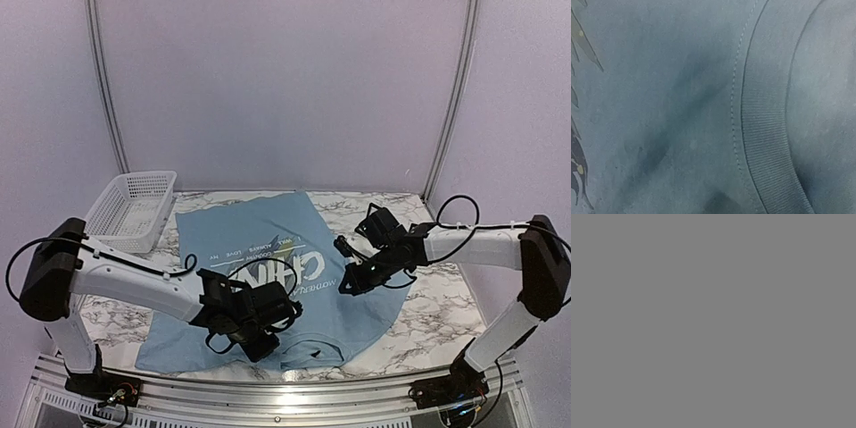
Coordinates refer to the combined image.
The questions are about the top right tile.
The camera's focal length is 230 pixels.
So how far away from us is the spot at <749, 136> in this picture, in cm? Answer in JSON.
=> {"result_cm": 9.6}
Distance of the spot at <745, 60> from the lens, in cm? Answer in JSON.
=> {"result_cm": 9.9}
Where along the depth axis is the spot at <620, 130>, counting from the camera, in cm? Answer in JSON.
=> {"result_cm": 10.8}
